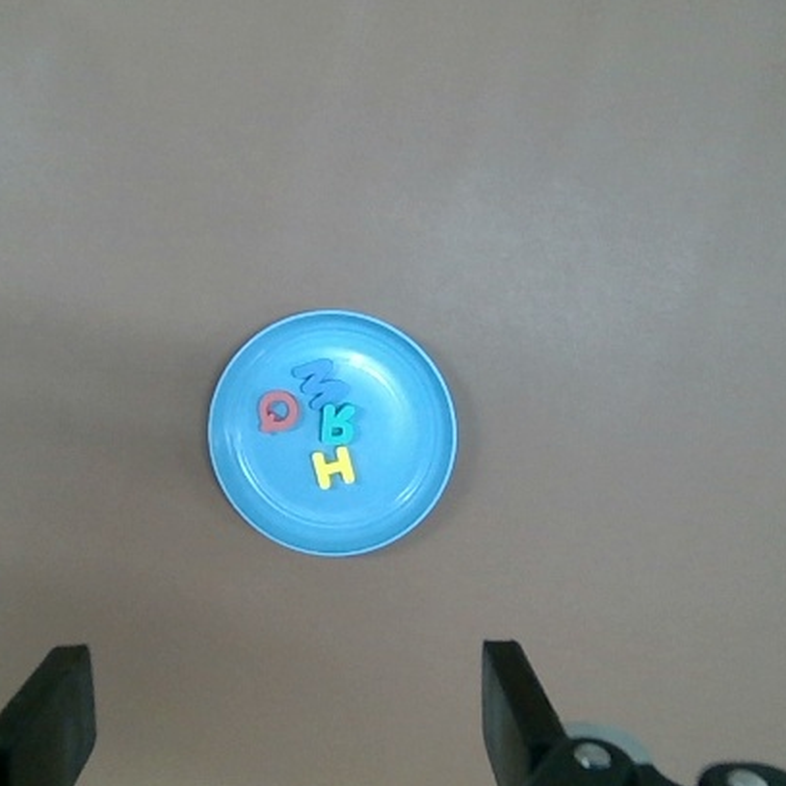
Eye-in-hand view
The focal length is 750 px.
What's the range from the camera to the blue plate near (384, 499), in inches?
24.0in
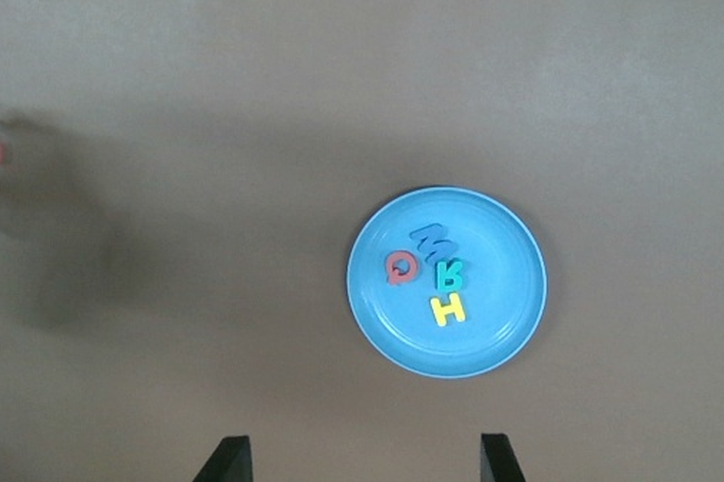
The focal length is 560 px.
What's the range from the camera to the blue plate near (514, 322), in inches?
22.0in
